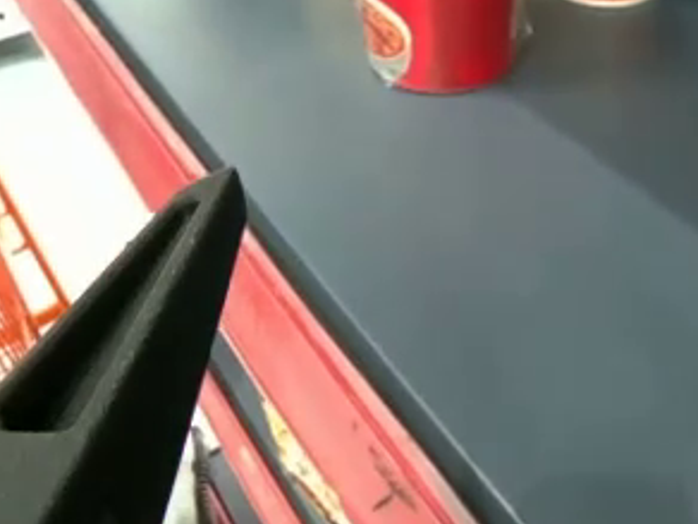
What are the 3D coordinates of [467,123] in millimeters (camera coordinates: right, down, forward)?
(50, -58, 322)

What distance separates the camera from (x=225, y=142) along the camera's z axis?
33.2 cm

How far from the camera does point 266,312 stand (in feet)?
0.997

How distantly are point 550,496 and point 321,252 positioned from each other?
118 millimetres

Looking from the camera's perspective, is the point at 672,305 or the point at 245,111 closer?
the point at 672,305

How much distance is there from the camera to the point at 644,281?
0.254 m

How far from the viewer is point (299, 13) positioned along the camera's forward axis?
15.58 inches

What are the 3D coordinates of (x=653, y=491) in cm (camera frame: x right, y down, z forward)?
(8.3, 6.3, 20.6)

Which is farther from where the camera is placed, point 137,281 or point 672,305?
point 672,305

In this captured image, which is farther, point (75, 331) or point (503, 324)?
point (503, 324)

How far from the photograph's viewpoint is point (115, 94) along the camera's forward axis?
0.385 meters

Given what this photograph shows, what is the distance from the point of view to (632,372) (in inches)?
9.14

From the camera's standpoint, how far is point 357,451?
26.5 centimetres

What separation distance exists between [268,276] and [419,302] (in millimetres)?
61

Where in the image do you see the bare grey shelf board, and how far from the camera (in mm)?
(692,271), 254 mm

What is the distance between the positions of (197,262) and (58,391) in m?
0.024

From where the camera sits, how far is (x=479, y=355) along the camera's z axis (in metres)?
0.246

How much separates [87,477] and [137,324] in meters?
0.019
